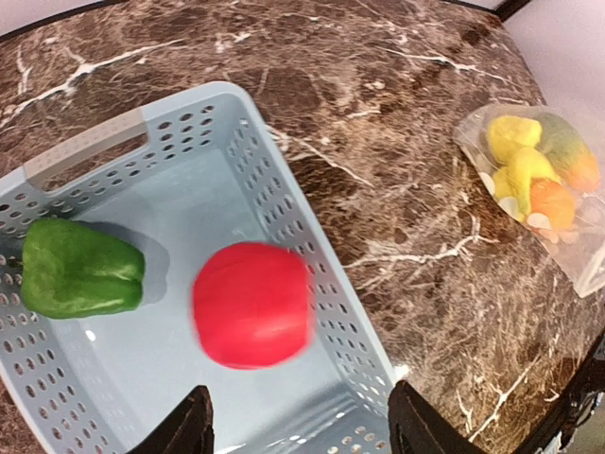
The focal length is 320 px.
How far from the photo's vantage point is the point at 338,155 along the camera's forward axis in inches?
11.78

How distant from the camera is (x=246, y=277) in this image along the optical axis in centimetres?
16.8

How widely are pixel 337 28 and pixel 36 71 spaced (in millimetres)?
332

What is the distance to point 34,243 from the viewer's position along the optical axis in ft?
0.492

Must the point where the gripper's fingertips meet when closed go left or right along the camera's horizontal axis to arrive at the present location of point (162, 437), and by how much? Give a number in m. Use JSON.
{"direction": "left", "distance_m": 0.032}

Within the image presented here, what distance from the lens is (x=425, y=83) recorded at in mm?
360

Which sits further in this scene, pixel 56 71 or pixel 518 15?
pixel 518 15

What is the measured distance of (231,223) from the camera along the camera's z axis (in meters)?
0.254

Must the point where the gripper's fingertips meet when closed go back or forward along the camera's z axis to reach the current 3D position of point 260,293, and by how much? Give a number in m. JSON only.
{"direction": "forward", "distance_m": 0.071}

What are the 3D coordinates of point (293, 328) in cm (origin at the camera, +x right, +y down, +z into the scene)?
(0.0, 5.1, 16.1)

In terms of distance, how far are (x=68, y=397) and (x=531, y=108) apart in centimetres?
54.6

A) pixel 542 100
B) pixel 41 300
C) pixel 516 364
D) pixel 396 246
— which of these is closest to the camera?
pixel 41 300

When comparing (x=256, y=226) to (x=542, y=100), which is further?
(x=542, y=100)

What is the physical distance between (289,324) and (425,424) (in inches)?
4.12

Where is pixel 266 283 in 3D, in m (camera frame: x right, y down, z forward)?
(-0.015, 0.029, 0.167)

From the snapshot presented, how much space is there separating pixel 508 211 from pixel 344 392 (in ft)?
0.841

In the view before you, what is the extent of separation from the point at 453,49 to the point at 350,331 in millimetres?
441

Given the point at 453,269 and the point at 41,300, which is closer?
the point at 41,300

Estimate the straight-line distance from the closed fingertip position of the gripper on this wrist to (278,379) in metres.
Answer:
0.167

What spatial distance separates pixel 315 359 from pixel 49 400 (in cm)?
20.5

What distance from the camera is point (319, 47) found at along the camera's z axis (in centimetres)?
31.8

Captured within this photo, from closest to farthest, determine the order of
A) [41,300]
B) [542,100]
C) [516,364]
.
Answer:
[41,300], [516,364], [542,100]

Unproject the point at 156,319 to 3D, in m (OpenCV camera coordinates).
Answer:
(-0.104, 0.069, 0.224)

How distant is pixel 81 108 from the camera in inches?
9.13

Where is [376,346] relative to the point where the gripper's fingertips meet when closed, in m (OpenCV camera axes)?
(0.048, 0.018, 0.092)

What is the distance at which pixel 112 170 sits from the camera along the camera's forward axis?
198 mm

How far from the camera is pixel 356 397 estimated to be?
24.9 centimetres
